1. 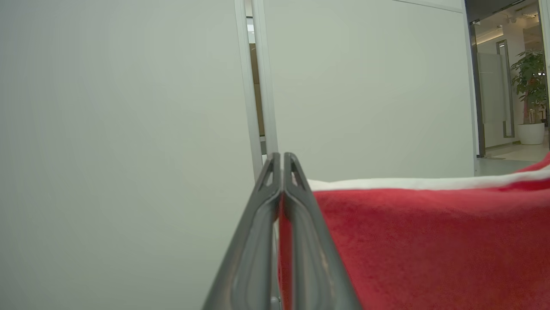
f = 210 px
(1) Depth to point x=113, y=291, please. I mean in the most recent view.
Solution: 547 millimetres
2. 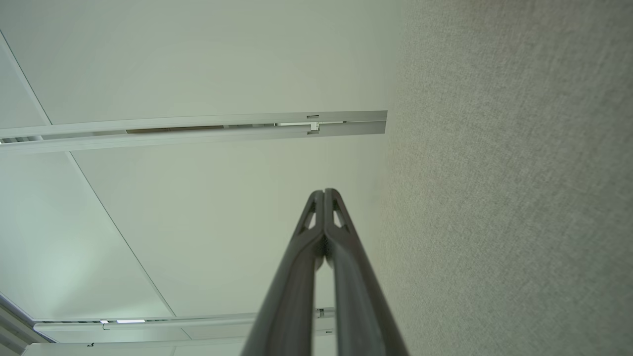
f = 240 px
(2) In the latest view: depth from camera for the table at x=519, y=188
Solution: 149 millimetres
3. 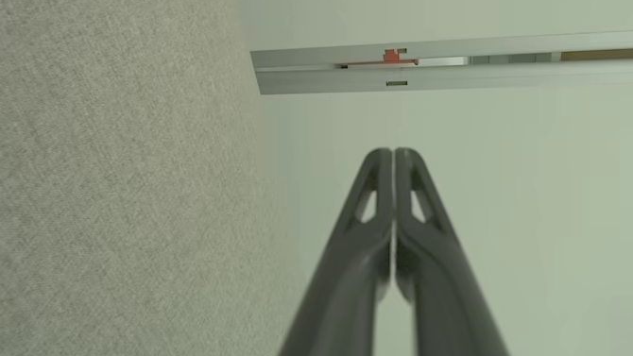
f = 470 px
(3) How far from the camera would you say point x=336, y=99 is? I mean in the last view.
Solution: 769 millimetres
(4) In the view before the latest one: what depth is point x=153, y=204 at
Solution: 872 millimetres
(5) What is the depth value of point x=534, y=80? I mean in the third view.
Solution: 694 millimetres
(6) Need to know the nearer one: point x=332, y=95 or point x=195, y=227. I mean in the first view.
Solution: point x=195, y=227
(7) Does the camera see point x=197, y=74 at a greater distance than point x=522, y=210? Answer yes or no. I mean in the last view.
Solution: no
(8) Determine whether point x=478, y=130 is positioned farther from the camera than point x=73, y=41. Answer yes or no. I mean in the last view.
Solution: yes
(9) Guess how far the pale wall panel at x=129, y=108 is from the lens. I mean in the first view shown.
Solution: 553 millimetres
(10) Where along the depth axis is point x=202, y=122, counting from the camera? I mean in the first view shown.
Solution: 606 millimetres
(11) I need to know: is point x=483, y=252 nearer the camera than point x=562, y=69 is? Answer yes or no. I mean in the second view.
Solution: no
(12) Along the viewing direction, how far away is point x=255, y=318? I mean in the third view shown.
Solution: 411 millimetres
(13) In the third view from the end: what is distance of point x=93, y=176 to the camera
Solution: 531 millimetres
